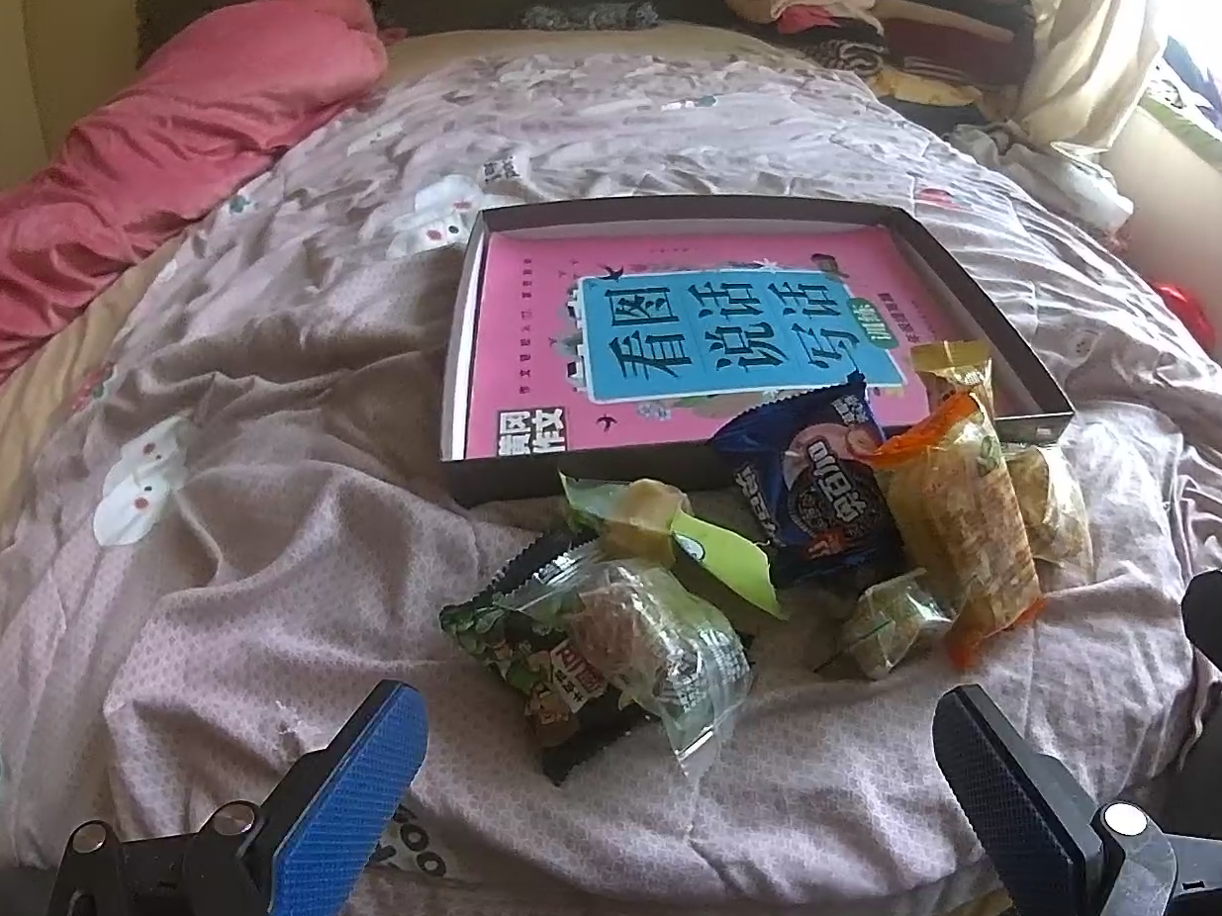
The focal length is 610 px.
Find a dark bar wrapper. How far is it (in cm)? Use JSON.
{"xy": [795, 453], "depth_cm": 20.9}
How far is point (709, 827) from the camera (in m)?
0.176
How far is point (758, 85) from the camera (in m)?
0.788
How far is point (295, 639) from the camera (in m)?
0.185
